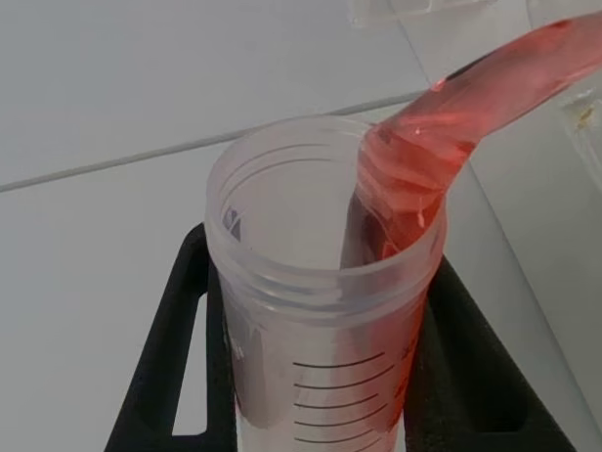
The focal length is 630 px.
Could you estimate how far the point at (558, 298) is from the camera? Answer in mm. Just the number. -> 361
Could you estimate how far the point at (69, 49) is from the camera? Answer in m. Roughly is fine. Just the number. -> 0.43
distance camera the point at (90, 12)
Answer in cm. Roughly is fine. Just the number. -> 45
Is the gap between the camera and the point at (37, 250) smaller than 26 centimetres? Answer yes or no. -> No.
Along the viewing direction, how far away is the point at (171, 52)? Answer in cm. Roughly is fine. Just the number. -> 43
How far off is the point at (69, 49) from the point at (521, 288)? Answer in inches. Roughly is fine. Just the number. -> 13
